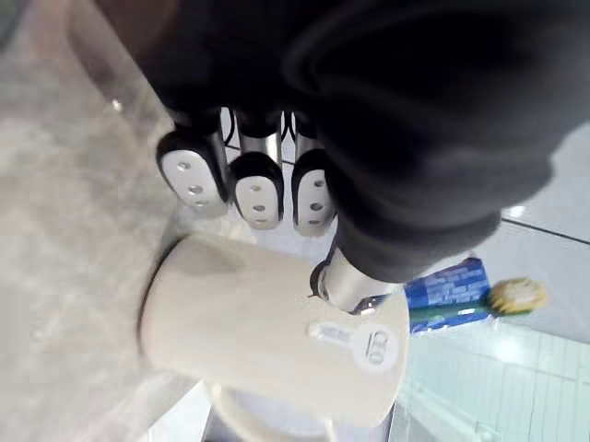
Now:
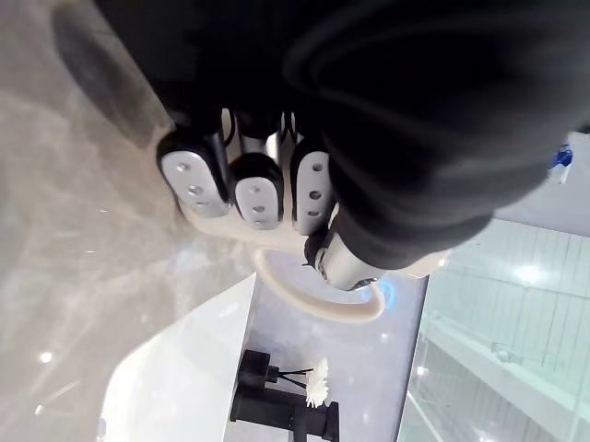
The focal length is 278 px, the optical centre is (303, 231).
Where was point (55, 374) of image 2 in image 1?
out of view
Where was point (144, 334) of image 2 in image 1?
out of view
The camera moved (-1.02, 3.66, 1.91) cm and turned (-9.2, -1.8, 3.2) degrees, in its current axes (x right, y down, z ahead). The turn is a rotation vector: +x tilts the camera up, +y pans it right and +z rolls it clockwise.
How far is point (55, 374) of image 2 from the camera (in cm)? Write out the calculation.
Same point in image 1: out of view, so can't triangulate
Depth by eye ~ 13.3 cm
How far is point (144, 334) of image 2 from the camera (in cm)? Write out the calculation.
Same point in image 1: out of view, so can't triangulate
Depth by eye ~ 17.8 cm
